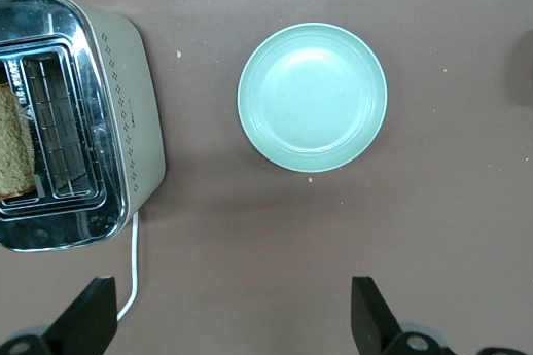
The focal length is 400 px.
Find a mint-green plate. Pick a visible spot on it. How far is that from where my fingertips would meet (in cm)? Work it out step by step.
Where the fingertips would meet: pixel (235, 284), depth ≈ 16.4 cm
Mint-green plate: pixel (313, 89), depth ≈ 54.2 cm
Ahead = object depth - fingertip depth = 54.2 - 16.4 = 37.8 cm
Right of the fingertips ≈ 8.2 cm
Down from the fingertips ≈ -12.3 cm
Distance = sqrt(ahead^2 + right^2 + down^2) = sqrt(37.8^2 + 8.2^2 + (-12.3)^2) = 40.6 cm
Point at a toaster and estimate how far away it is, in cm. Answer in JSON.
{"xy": [70, 58], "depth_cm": 36.3}
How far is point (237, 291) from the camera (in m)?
0.602
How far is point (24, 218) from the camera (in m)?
0.388
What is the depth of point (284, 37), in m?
0.519
